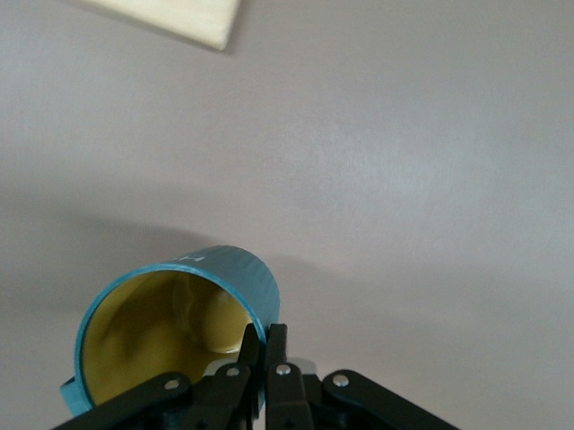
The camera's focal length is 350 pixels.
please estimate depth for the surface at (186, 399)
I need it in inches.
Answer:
4.2 in
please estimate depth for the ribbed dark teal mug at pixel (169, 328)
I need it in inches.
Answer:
8.2 in
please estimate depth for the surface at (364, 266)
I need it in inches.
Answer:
12.6 in
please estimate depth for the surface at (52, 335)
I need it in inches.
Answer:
11.6 in
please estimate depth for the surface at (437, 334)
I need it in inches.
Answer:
13.3 in
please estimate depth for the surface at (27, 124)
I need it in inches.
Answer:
10.8 in
